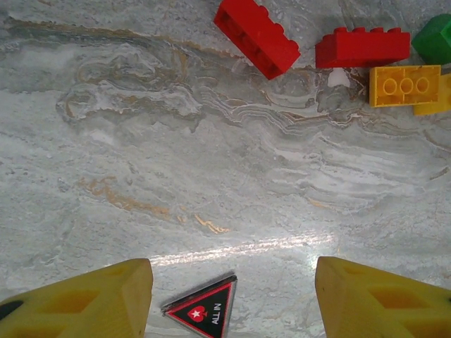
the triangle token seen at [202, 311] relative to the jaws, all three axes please Left 2.5 cm; down 14.2 cm; forward 9.3 cm.
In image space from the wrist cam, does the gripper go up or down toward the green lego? Up.
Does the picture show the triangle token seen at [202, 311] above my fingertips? No.
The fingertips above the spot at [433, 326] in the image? Yes.
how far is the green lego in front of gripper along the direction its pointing 19.2 cm.
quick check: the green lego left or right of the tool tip Right.
